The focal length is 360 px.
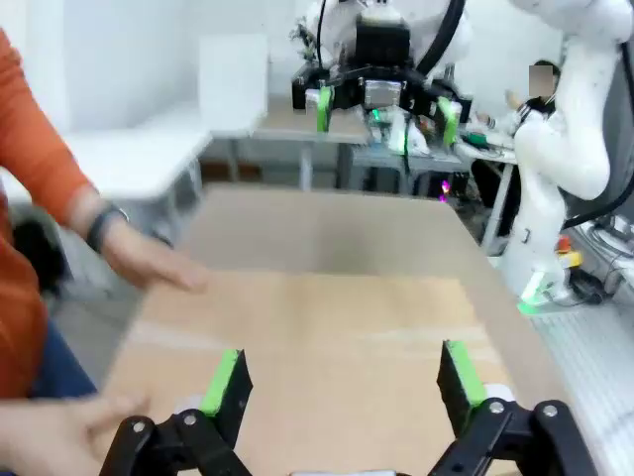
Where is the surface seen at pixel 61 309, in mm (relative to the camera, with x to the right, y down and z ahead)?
(-1276, 331, 1458)

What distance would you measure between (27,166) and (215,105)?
173.8 centimetres

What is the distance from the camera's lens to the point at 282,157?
2.955 meters

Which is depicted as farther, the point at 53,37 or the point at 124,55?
the point at 124,55

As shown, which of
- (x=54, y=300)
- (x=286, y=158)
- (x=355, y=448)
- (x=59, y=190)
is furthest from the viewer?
(x=286, y=158)

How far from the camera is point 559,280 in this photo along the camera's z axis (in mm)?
729

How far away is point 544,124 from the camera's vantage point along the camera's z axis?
2.163 ft

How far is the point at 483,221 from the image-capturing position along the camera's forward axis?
7.496ft

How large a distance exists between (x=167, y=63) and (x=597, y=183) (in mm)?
2621

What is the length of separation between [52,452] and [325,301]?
0.287 m

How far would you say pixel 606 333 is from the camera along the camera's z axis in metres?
0.631

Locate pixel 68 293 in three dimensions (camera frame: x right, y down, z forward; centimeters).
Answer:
(-130.4, 26.0, 156.1)

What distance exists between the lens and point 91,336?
136.6cm

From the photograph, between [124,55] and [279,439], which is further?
[124,55]

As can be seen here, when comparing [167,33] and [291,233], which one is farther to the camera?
[167,33]

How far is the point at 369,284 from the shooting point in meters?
0.393

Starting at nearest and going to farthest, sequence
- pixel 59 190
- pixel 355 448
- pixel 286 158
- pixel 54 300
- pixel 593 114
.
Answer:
1. pixel 355 448
2. pixel 59 190
3. pixel 593 114
4. pixel 54 300
5. pixel 286 158

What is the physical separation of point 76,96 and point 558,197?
1.896m

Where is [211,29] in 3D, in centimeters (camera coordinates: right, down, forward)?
(-86.0, -174.4, 248.1)

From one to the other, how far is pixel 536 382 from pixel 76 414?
0.511m

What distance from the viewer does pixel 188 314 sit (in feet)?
1.071

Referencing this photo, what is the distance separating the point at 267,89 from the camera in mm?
1900

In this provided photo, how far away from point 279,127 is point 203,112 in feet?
1.867
